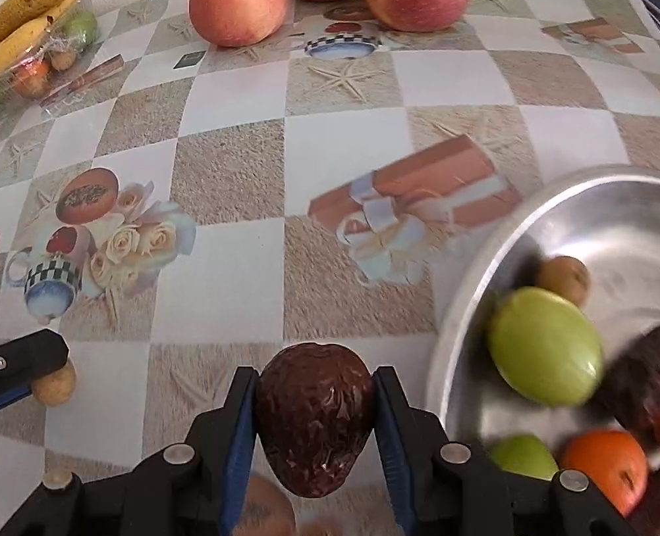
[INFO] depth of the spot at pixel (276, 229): 18.8 centimeters.
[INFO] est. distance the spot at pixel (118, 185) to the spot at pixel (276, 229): 10.8 centimeters.
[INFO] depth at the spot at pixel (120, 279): 19.0 centimeters.
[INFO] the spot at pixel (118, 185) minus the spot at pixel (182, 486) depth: 14.5 centimeters.
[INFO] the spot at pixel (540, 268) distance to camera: 15.0 centimeters.
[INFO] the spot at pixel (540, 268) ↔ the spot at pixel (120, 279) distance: 19.9 centimeters.
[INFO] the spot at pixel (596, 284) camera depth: 15.8 centimeters.
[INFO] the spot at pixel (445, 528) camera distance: 6.6 centimeters.
